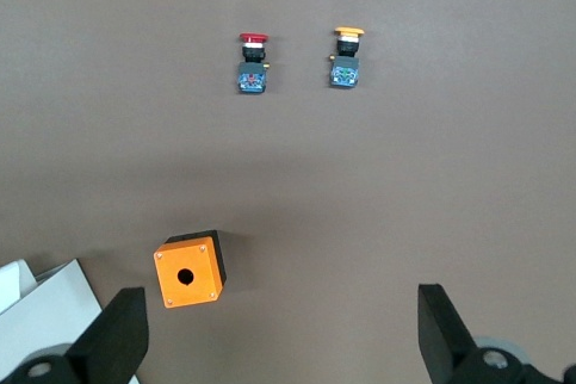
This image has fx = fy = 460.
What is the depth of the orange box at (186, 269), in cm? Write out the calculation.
Physical size ≈ 8.4 cm
Opposite edges: (157, 276), (221, 263)
Apparent size = sqrt((221 - 157)^2 + (276 - 263)^2) = 65 px
Distance = focal length * physical size / apparent size = 460 * 8.4 / 65 = 59.4 cm
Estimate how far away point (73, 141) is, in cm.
65.2
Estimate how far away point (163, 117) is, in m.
0.65
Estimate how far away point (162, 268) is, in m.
0.60
